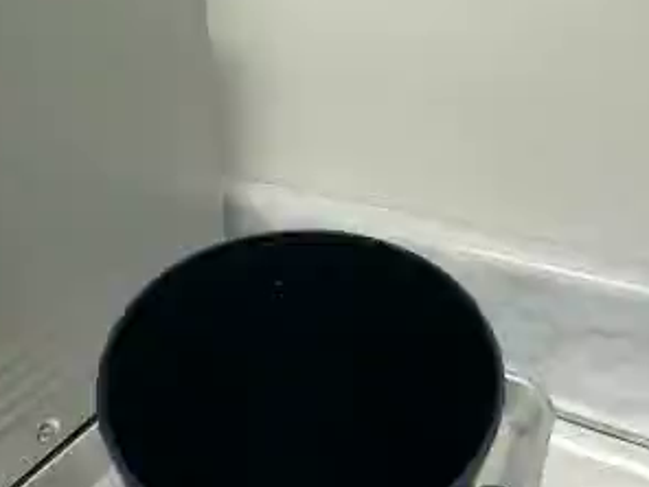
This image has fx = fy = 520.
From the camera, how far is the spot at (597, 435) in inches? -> 12.7
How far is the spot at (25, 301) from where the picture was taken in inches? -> 9.2
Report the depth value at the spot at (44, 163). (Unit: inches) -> 9.3
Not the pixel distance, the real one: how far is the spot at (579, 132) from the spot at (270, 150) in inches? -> 7.8
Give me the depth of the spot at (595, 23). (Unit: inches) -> 11.9
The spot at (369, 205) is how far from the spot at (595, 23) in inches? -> 6.2
